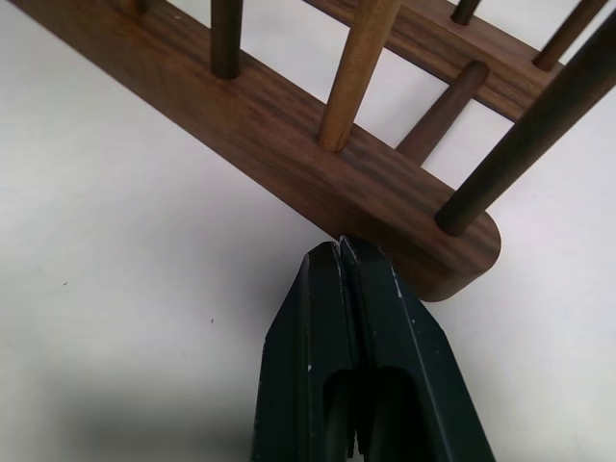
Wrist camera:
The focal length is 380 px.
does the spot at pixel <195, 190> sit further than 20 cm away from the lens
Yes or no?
no

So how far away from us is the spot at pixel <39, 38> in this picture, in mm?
132 mm

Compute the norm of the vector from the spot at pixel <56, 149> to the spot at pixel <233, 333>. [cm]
7.5 cm

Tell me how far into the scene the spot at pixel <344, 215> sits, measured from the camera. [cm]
10.4 cm

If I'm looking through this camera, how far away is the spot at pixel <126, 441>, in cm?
7.8 cm

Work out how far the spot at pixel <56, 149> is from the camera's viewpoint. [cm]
11.0 cm

